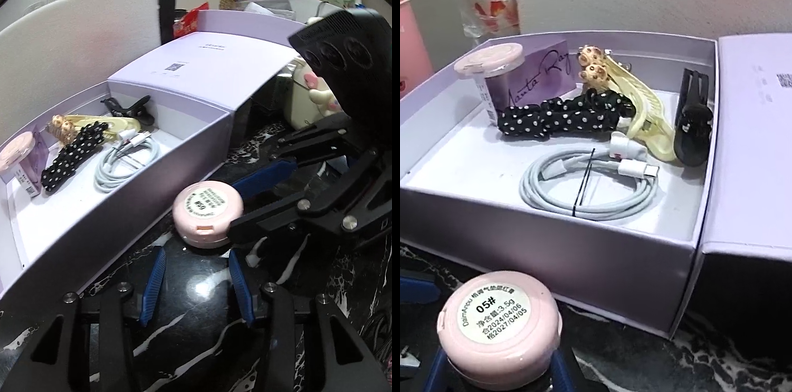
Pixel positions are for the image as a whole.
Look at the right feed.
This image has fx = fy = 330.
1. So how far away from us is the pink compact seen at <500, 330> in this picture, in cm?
10.4
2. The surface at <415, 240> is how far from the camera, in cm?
16.3
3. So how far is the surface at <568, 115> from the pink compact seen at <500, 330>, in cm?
15.4
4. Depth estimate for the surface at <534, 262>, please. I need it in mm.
124
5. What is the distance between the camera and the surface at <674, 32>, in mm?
261
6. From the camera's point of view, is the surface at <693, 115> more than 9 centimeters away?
yes
